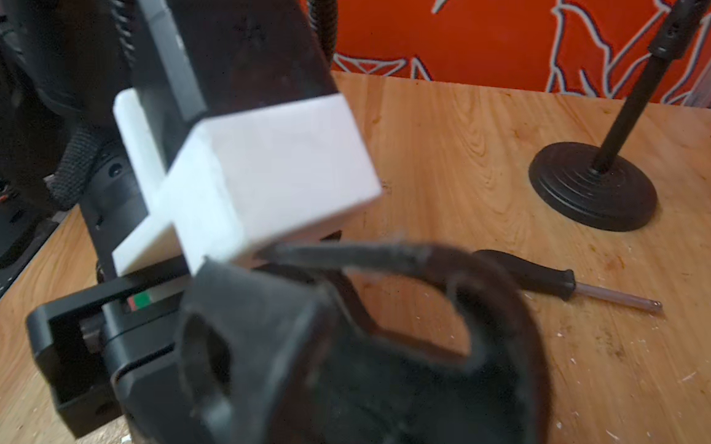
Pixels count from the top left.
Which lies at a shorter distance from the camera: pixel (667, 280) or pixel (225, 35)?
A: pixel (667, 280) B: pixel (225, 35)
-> B
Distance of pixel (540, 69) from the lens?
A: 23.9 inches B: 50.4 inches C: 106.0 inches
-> A
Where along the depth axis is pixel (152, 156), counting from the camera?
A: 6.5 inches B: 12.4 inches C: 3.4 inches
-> C
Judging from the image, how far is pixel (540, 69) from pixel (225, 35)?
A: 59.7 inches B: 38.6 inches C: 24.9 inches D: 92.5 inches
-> C
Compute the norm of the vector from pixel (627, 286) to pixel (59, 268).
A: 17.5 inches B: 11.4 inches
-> A
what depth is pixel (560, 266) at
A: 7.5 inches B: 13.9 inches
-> B
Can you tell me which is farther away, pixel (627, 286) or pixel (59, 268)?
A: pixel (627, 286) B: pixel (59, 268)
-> A
